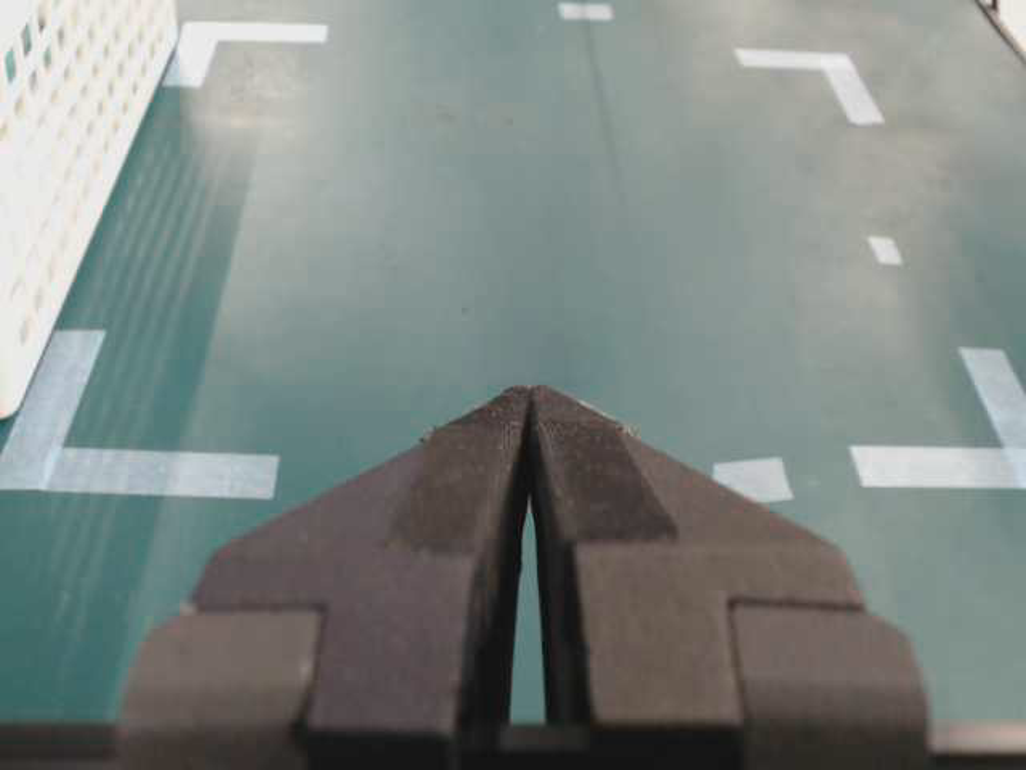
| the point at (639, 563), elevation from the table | 0.20 m. |
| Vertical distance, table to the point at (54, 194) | 0.04 m. |
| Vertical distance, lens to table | 0.26 m. |
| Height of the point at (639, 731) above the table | 0.20 m. |
